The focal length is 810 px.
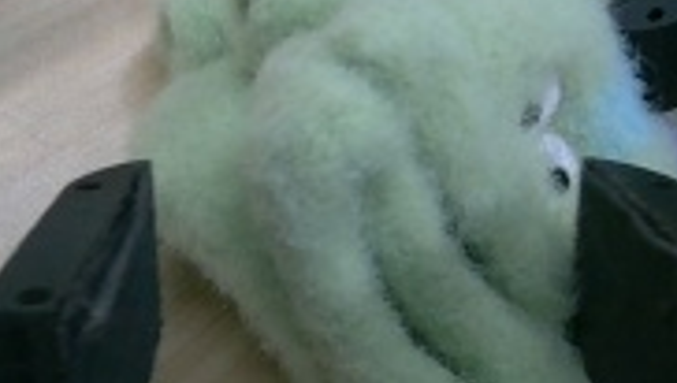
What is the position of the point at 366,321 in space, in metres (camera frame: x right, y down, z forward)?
(0.004, 0.017, 0.108)

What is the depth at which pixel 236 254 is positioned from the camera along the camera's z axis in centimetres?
11.8

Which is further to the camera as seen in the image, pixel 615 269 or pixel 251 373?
pixel 251 373

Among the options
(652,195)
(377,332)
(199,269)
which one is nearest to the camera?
(652,195)

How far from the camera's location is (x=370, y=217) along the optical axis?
4.24 inches

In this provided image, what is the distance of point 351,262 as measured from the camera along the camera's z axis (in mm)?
107

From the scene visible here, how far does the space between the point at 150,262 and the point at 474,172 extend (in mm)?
44

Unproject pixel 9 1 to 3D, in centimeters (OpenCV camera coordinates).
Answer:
(-5.7, -3.3, 13.5)

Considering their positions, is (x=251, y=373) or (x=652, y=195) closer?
(x=652, y=195)

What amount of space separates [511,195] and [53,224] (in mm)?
55

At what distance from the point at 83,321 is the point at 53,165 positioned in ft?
0.212

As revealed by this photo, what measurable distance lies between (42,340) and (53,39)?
8.5 cm

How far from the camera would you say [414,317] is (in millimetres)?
111

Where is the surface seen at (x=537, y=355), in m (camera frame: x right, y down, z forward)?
(0.026, 0.021, 0.107)

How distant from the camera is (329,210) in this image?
105 mm

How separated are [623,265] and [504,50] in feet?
0.124

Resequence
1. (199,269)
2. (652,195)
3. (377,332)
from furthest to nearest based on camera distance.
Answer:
(199,269), (377,332), (652,195)

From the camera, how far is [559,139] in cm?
12.2

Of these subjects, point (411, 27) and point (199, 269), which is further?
point (199, 269)

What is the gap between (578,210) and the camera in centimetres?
9.9

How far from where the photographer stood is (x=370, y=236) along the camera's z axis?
10.8cm

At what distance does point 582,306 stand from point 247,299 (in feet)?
0.155

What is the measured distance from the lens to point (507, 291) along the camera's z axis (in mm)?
107
